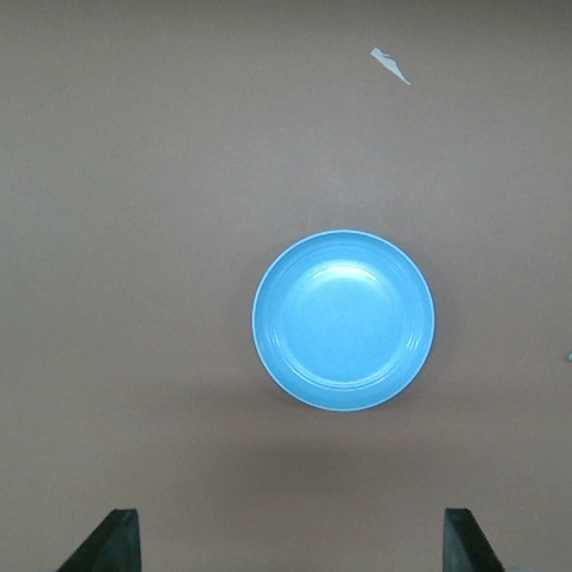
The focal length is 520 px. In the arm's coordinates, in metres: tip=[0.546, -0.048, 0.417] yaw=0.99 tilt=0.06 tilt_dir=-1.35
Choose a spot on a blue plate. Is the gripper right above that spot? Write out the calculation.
Blue plate: pixel (344, 322)
Going straight down, the gripper lands at: (331, 332)
Error right in the image: about 0.014 m
Error up in the image: about 0.012 m
Image right, in the arm's axes = (cos(yaw), sin(yaw)) = (cos(0.99), sin(0.99)) = (0.549, 0.836)
Image up, in the arm's axes = (-sin(yaw), cos(yaw)) = (-0.836, 0.549)
Move = error right * image right + error up * image up = 0.014 * (0.549, 0.836) + 0.012 * (-0.836, 0.549) = (-0.002, 0.018) m
Goal = tip + move = (0.546, -0.048) + (-0.002, 0.018) = (0.544, -0.030) m
Length of the move = sqrt((-0.002)^2 + 0.018^2) = 0.018 m
Lined up (within 0.02 m)? 0.018 < 0.02, so yes
